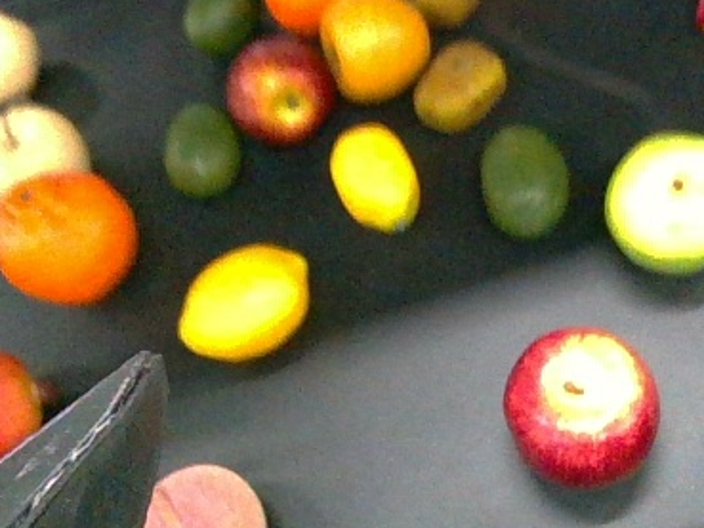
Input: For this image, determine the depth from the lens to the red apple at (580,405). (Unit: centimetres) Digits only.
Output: 40.5
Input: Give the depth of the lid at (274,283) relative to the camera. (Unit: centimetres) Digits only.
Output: no lid in view
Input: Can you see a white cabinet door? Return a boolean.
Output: false
